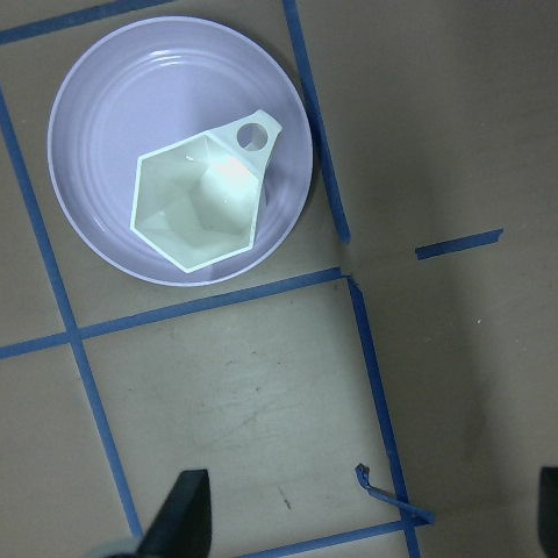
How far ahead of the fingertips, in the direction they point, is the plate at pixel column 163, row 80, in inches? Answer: 10.9 in
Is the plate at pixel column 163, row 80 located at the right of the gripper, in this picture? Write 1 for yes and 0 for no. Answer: 0
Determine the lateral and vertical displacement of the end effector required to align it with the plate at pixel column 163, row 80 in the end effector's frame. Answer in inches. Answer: left: 5.8 in, then up: 7.3 in
